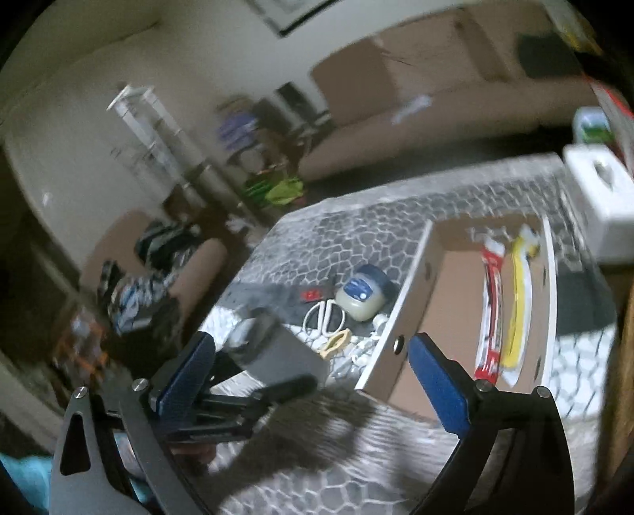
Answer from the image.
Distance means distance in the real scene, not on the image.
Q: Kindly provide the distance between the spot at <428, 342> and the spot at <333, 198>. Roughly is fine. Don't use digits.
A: Sixty-five centimetres
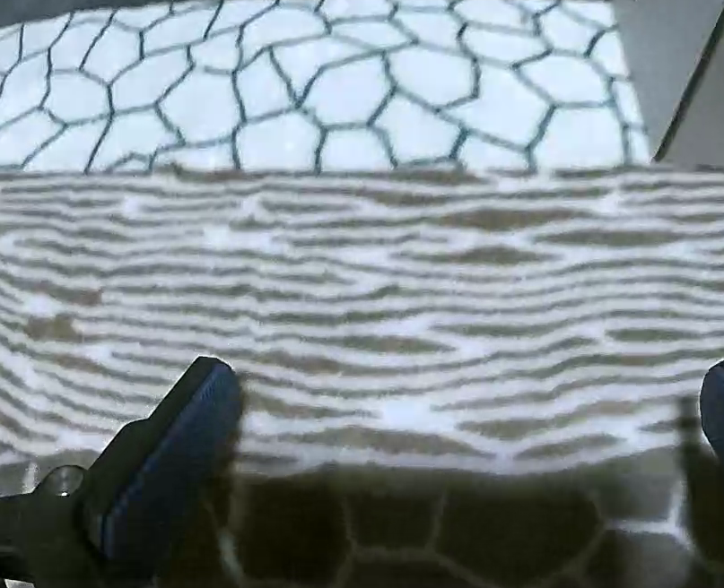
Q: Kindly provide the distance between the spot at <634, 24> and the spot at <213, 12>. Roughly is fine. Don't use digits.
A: Seventeen centimetres
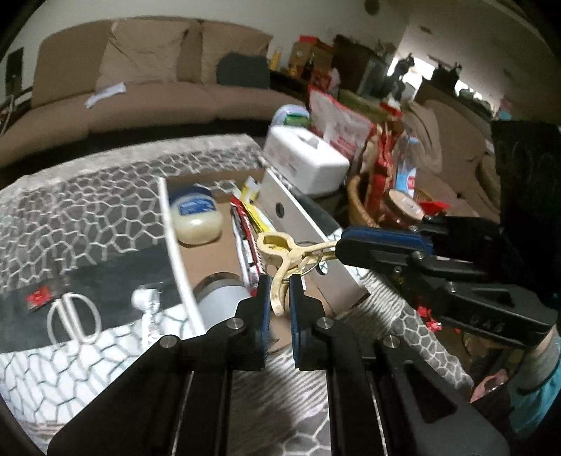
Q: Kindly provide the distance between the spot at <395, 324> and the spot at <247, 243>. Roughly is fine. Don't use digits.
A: Twenty-five centimetres
